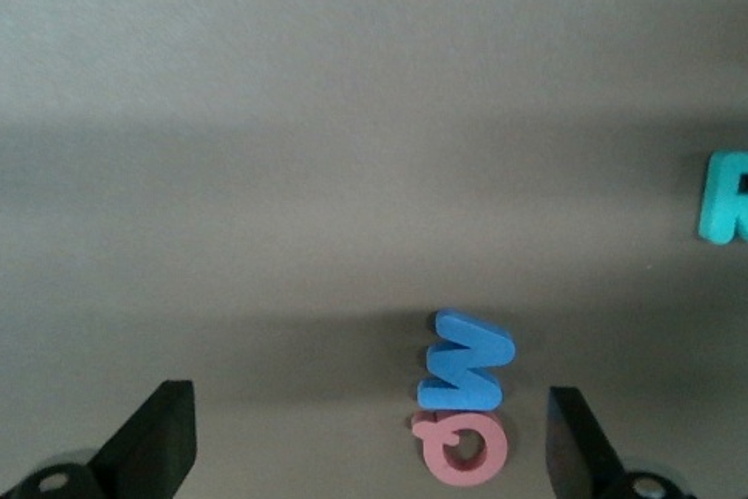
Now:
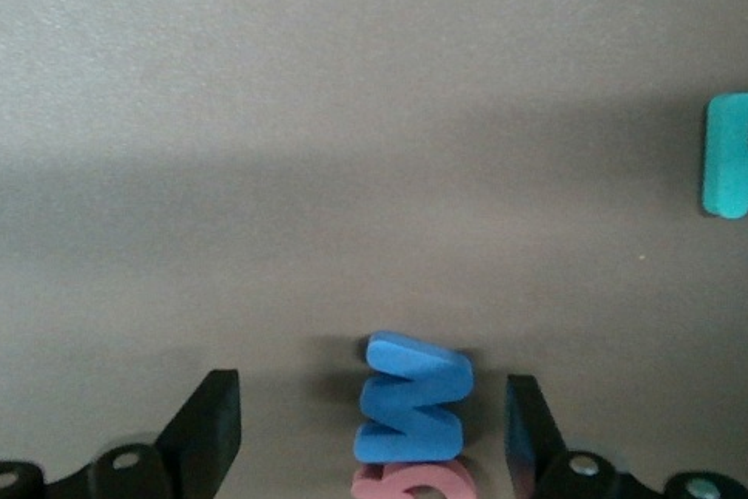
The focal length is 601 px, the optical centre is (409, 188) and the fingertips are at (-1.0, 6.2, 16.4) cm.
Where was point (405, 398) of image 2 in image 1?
[462, 361]
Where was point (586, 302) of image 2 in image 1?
[604, 297]
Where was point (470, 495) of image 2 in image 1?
[502, 437]
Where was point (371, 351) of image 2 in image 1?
[440, 323]
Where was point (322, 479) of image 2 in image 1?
[374, 410]
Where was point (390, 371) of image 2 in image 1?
[453, 340]
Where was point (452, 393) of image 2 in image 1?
[497, 360]
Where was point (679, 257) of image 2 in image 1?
[678, 269]
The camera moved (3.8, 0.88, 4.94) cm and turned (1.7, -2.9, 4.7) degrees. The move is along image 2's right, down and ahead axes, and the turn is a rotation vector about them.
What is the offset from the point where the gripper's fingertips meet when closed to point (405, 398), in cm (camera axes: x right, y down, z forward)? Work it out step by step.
Same point in image 1: (462, 361)
Lens distortion: small
Corrected for the turn = (462, 361) rotated by (-1.7, 2.9, -4.7) degrees = (508, 375)
Disparity in x = 508 - 405 = 103 px
Pixels from centre = 508 - 409 = 99 px
Depth = (focal length * move right - pixels from centre * move ahead) / disparity = (601 * 3.8 - 99 * 4.94) / 103 = (2283.8 - 489.06) / 103 = 1794.74 / 103 = 17.4 cm
Right of the camera = (x - centre x) * depth / focal length = (405 - 409) * 17.4 / 601 = -0.1 cm
Down from the camera = (y - centre y) * depth / focal length = (398 - 188) * 17.4 / 601 = 6.1 cm
Offset = (right, down, depth) - fingertips = (-0.1, 6.1, 17.4) - (-1.0, 6.2, 16.4) = (0.9, -0.1, 1.0) cm
Between the fingers? maybe
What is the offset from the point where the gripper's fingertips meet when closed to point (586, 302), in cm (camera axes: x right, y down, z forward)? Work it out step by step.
Same point in image 1: (604, 297)
Lens distortion: small
Corrected for the turn = (604, 297) rotated by (-1.7, 2.9, -4.7) degrees = (649, 300)
Disparity in x = 649 - 586 = 63 px
Pixels from centre = 649 - 409 = 240 px
Depth = (focal length * move right - pixels from centre * move ahead) / disparity = (601 * 3.8 - 240 * 4.94) / 63 = (2283.8 - 1185.6) / 63 = 1098.2 / 63 = 17.4 cm
Right of the camera = (x - centre x) * depth / focal length = (586 - 409) * 17.4 / 601 = 5.1 cm
Down from the camera = (y - centre y) * depth / focal length = (302 - 188) * 17.4 / 601 = 3.3 cm
Offset = (right, down, depth) - fingertips = (5.1, 3.3, 17.4) - (-1.0, 6.2, 16.4) = (6.1, -2.9, 1.0) cm
Between the fingers? no
